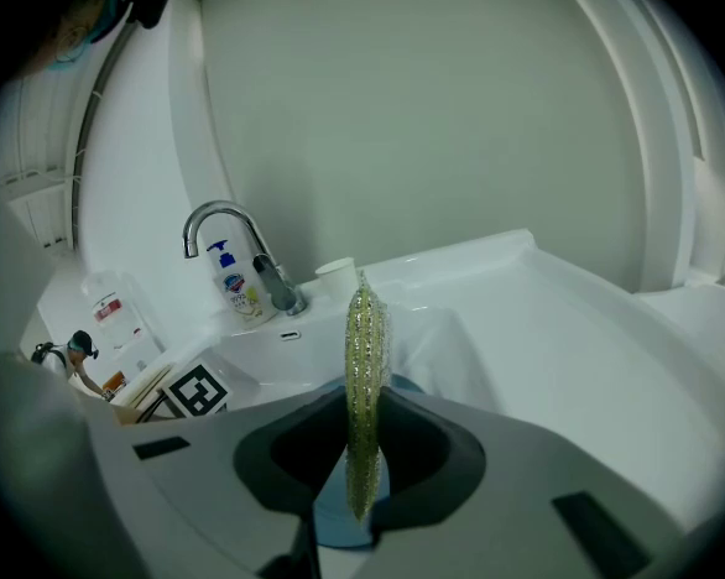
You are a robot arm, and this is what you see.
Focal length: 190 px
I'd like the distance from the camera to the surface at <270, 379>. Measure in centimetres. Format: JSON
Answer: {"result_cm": 38.9}
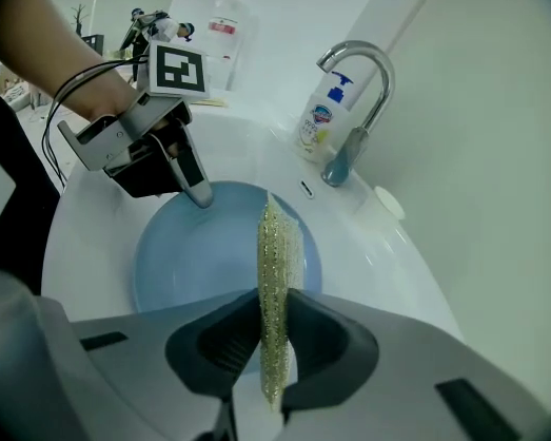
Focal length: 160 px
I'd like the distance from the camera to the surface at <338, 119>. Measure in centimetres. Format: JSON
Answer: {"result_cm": 27.2}
